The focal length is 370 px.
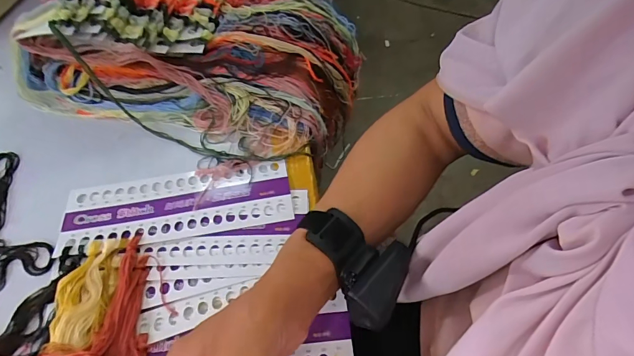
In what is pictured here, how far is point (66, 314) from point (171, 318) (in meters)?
0.091

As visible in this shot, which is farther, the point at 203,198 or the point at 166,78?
the point at 166,78

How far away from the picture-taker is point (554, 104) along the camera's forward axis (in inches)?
8.03

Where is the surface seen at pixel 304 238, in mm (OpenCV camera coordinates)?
(-10, 47, 286)

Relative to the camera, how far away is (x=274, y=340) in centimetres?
25.2

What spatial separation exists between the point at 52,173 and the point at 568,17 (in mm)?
523

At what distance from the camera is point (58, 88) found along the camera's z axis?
0.505 m

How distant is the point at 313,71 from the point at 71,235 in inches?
13.07

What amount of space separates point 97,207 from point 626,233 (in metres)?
0.450

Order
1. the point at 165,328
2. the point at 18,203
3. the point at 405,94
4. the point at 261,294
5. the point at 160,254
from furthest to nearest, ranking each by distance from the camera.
the point at 405,94
the point at 18,203
the point at 160,254
the point at 165,328
the point at 261,294

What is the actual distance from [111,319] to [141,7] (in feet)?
1.153

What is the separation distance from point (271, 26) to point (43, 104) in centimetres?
32.6

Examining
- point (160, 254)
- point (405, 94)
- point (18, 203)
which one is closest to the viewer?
point (160, 254)

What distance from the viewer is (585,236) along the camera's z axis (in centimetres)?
16.1

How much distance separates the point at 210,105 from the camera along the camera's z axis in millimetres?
479

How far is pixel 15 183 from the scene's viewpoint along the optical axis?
0.436 m

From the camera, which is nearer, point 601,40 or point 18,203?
point 601,40

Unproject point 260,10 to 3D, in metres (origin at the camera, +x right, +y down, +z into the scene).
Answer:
(-0.071, -0.210, 0.469)

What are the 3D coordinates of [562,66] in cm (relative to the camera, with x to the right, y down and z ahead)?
(12.6, -5.8, 19.3)

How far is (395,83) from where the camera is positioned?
1554 millimetres

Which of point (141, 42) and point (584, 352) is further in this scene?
point (141, 42)

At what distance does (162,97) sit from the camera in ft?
1.579

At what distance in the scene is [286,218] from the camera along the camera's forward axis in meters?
0.395
